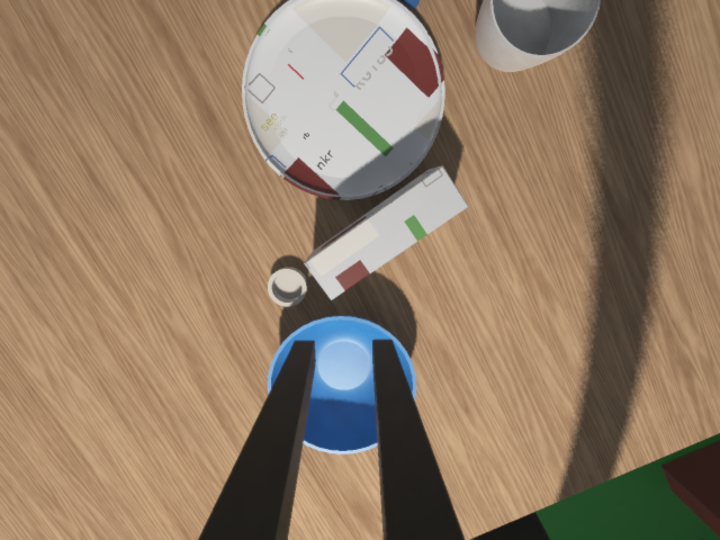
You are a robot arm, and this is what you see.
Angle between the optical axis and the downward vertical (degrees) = 11
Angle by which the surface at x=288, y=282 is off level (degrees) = 0
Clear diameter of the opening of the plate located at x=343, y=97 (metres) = 0.163
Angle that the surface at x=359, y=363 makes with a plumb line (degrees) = 90
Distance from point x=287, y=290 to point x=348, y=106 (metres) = 0.173
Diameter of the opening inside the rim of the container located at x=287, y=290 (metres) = 0.028
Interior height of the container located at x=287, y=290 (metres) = 0.011
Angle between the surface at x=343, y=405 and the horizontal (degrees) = 39
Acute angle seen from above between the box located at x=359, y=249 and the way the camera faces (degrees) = 55
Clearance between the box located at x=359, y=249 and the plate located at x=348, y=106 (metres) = 0.006
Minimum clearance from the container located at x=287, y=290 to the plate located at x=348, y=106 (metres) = 0.069
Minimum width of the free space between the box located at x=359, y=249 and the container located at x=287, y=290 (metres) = 0.019
